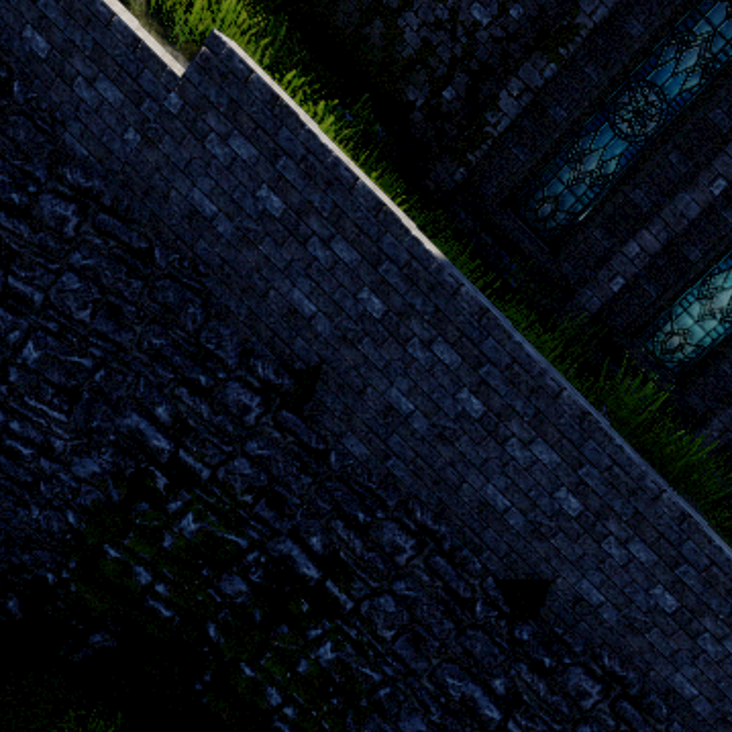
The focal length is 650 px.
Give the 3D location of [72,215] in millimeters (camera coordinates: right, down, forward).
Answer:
(-3199, -1597, 7918)

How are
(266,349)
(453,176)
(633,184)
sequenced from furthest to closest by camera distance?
(453,176), (633,184), (266,349)

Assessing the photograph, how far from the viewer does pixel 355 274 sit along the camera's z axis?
23.4 ft

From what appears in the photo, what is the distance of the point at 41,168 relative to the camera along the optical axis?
7989 millimetres

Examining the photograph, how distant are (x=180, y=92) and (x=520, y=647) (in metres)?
7.04

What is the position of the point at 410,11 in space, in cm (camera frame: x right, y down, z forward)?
(78, -549, 1107)

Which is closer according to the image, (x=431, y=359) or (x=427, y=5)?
(x=431, y=359)

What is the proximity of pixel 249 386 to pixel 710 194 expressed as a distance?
7.29m

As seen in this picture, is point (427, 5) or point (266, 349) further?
point (427, 5)

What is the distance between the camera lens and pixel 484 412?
6891 mm

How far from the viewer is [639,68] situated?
33.3ft

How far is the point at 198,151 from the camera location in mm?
7495

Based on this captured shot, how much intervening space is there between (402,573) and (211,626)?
7.97 feet

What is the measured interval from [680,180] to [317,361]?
651 cm

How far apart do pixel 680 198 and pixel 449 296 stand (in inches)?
202

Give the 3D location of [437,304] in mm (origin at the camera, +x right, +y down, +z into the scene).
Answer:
(771, -601, 6903)

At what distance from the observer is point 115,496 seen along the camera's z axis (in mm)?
7866

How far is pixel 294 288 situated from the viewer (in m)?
7.37

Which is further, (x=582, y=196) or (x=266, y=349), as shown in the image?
(x=582, y=196)

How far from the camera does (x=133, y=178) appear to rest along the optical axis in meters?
7.78

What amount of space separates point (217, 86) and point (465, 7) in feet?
17.6

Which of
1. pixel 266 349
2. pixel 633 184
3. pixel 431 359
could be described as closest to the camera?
pixel 431 359

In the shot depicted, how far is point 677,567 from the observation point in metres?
6.45
